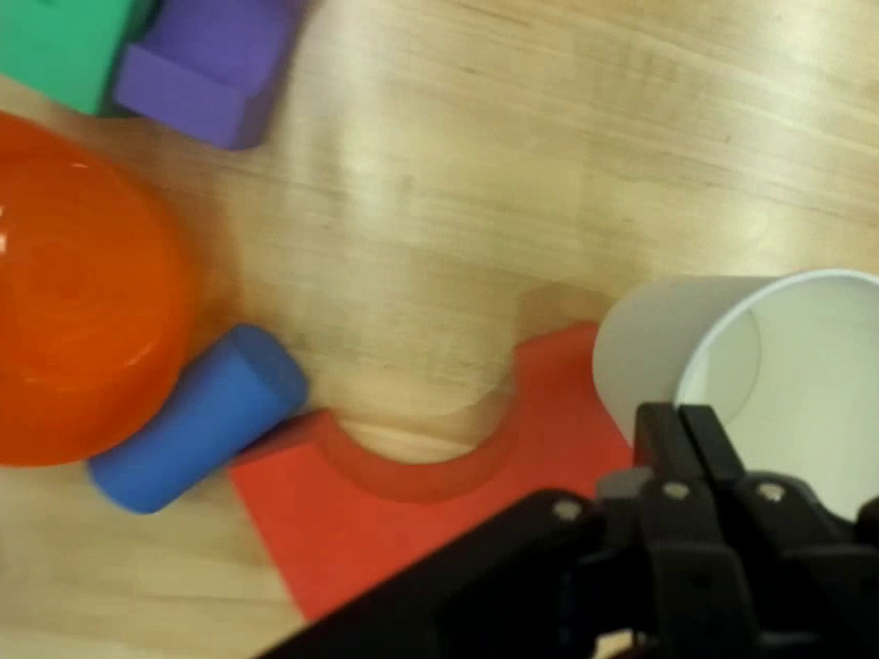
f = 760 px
The orange bowl located at [36, 291] doesn't move. Which way, right or left, does the red arch block located at [378, 519] need to travel in the image to reach it? left
If you use the blue cylinder as a reference, is the orange bowl located at [36, 291] on the left or the right in the photo? left
Is the blue cylinder more than 1 cm in width? Yes or no? yes
Getting the purple block located at [202, 73] to the white cup means moving it which way on screen, right or left? right
relative to the blue cylinder, is the green block located at [61, 47] down or up in the photo up
Tell me which way the green block located at [61, 47] should move sideways to be centred in the frame. right
